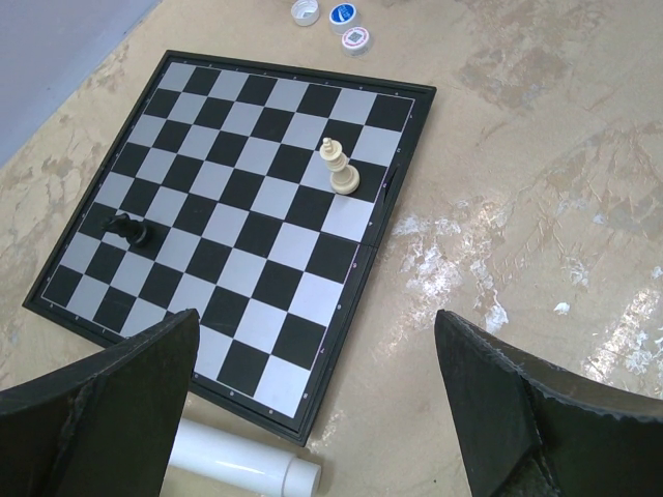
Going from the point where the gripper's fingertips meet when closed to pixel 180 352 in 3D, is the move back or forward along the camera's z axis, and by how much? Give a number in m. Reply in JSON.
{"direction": "back", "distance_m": 0.020}

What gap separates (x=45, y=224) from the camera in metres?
0.45

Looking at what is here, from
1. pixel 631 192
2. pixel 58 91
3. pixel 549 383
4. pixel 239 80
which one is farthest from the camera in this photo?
pixel 58 91

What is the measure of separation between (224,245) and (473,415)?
11.29 inches

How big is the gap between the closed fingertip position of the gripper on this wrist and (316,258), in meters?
0.18

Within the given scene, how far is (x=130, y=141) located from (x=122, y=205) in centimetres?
7.6

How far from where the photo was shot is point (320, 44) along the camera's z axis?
0.43 metres

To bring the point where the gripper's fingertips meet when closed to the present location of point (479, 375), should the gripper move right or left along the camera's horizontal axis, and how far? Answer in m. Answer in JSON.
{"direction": "right", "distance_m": 0.044}

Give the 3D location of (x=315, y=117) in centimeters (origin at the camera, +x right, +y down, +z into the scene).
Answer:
(-2.1, -12.6, 37.7)

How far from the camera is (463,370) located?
0.377ft

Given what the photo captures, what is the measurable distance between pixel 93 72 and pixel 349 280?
1.486ft

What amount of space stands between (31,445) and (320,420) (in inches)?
10.39

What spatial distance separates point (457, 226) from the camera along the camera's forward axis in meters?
0.33

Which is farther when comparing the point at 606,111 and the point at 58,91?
the point at 58,91

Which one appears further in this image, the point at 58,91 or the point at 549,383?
the point at 58,91

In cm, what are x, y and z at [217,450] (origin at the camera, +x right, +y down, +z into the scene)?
(-8.8, 14.5, 29.2)

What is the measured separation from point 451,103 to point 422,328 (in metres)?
0.21

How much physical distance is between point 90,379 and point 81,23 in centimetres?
59.3

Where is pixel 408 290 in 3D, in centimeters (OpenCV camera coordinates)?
(5.7, 3.1, 32.5)

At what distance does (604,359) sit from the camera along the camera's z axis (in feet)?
0.91

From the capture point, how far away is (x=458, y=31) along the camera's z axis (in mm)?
395

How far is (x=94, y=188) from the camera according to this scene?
0.42m

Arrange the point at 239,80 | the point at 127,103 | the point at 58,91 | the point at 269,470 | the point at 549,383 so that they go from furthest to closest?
the point at 58,91
the point at 127,103
the point at 239,80
the point at 269,470
the point at 549,383

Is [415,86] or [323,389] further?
[415,86]

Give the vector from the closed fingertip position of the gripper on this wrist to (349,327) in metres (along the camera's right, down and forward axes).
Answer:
(0.017, 0.037, 0.178)

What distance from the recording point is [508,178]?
0.34 meters

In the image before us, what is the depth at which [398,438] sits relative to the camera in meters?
0.29
